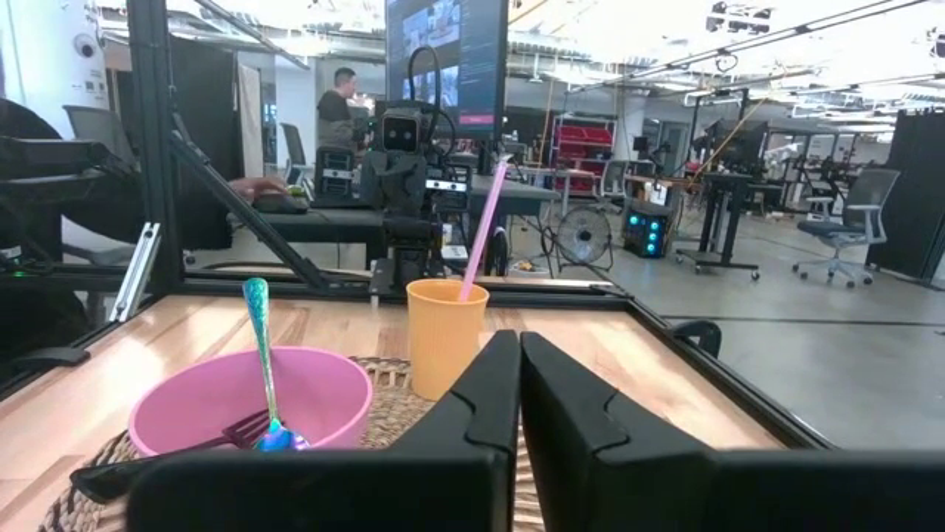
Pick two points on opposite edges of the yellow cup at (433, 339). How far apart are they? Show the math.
Physical size ≈ 6.6 cm
Opposite edges: (409, 339), (477, 339)
Apparent size = 477 − 409 = 68 px
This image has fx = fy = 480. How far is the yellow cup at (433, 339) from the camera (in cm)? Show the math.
Depth = focal length × physical size / apparent size = 480 × 6.6 / 68 = 46.6 cm
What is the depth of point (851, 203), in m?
5.27
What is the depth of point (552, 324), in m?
0.73
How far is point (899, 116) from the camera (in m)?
5.09
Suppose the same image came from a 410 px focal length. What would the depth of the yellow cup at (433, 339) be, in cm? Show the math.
Depth = focal length × physical size / apparent size = 410 × 6.6 / 68 = 39.8 cm
